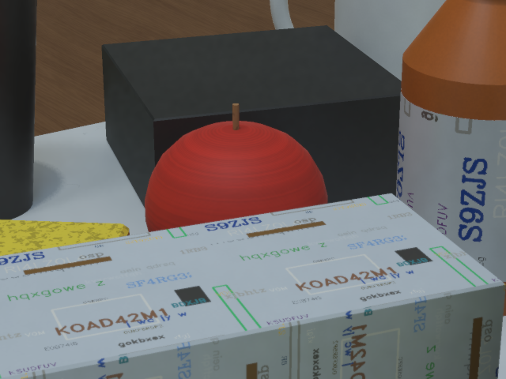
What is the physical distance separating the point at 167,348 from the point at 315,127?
0.261 meters

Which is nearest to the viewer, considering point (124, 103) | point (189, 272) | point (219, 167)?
point (189, 272)

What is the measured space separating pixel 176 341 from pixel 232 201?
0.150m

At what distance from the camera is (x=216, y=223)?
1.272ft

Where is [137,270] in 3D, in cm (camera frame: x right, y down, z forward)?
(-3.3, 2.3, 35.8)

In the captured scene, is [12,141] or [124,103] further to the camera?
[124,103]

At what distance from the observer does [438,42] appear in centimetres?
46.5

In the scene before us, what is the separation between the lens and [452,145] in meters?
0.465

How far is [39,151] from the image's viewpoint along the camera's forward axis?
65.3 cm

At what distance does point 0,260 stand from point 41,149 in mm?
296

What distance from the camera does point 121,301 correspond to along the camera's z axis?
34.1cm

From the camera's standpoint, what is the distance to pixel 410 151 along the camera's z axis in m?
0.481

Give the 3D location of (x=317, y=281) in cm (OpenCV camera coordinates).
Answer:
(1.8, 2.6, 35.2)

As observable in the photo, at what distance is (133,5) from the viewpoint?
13.605 feet

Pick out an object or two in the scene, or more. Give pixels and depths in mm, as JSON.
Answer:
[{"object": "box", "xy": [268, 90], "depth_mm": 577}]

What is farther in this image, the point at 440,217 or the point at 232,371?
the point at 440,217

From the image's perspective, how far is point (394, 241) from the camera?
0.376m

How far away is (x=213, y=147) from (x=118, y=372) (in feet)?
0.573
